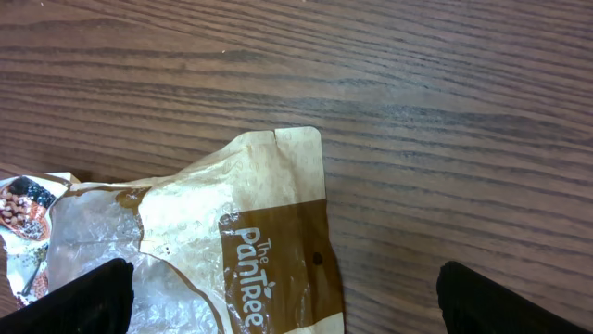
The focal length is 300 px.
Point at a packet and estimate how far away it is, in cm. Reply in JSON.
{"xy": [217, 227], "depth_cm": 15.9}
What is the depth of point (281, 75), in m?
0.182
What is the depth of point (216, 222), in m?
0.159
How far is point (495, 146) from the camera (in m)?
0.163
